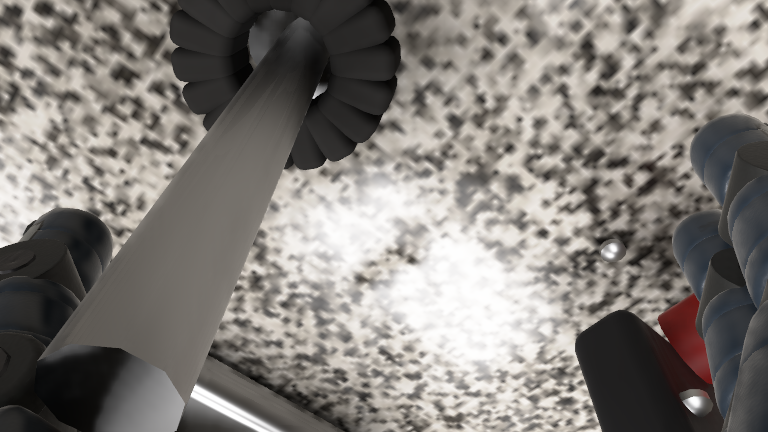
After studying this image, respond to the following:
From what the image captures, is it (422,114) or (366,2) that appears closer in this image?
(366,2)

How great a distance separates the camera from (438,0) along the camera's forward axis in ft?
0.710

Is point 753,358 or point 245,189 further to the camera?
point 245,189

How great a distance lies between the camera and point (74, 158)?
0.260 metres

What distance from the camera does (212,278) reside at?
0.288 ft

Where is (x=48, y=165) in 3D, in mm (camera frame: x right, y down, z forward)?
(-158, -24, 263)

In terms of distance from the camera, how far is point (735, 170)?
0.099m

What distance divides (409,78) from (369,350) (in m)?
0.161

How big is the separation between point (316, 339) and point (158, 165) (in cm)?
12.8

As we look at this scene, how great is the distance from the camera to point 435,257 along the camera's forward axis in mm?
283

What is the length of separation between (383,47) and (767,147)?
0.113 metres

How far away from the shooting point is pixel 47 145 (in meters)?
0.257

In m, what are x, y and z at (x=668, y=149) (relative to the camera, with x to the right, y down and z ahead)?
(0.125, -0.029, 0.246)

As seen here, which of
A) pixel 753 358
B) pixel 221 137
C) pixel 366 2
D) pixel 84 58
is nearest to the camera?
pixel 753 358

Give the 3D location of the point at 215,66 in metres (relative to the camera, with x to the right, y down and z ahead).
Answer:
(-0.057, -0.050, 0.188)

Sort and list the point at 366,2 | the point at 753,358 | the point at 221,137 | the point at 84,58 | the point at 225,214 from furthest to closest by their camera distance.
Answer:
the point at 84,58, the point at 366,2, the point at 221,137, the point at 225,214, the point at 753,358

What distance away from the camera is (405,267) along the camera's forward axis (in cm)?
28.7

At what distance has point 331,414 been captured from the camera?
0.351 metres

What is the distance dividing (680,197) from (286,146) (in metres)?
0.202

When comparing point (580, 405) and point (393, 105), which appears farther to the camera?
point (580, 405)

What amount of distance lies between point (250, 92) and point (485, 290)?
0.187 m

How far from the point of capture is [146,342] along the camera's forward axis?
0.072 meters

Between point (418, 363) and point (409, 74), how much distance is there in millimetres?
171
